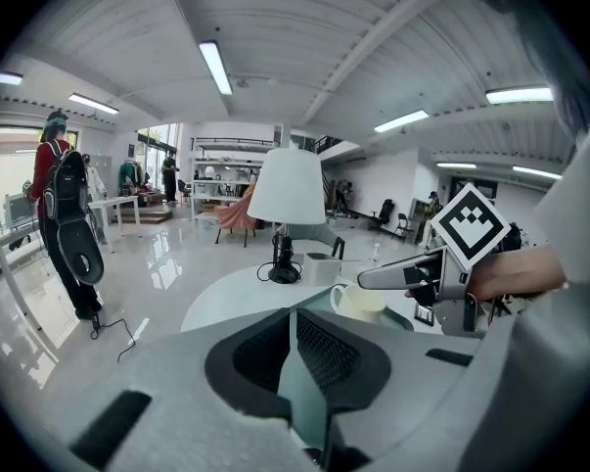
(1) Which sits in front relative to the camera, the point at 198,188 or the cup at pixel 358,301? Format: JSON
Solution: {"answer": "cup at pixel 358,301"}
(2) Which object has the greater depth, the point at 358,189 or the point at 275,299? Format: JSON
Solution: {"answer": "point at 358,189"}
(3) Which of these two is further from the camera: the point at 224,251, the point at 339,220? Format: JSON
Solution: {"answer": "point at 339,220"}
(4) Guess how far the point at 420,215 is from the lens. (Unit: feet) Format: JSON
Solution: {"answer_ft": 12.4}
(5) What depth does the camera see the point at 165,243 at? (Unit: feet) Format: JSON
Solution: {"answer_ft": 6.4}
